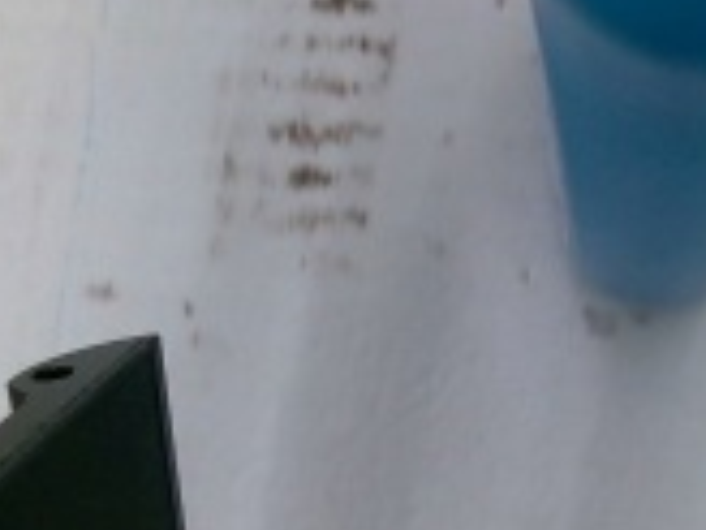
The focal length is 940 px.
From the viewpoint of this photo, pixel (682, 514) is 205 millimetres away.
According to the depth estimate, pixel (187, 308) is 243 millimetres from the camera.
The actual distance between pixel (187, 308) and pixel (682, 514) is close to 131 millimetres.
